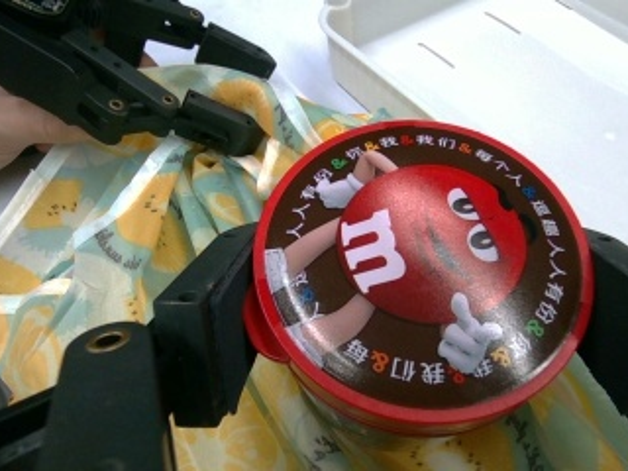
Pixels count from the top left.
* **the red cartoon lid est. width:** 6.7 cm
* **distance the red cartoon lid at (422, 265) to the lemon-print cloth at (118, 210):** 13.1 cm
* **farthest of the lemon-print cloth and the red cartoon lid:** the lemon-print cloth
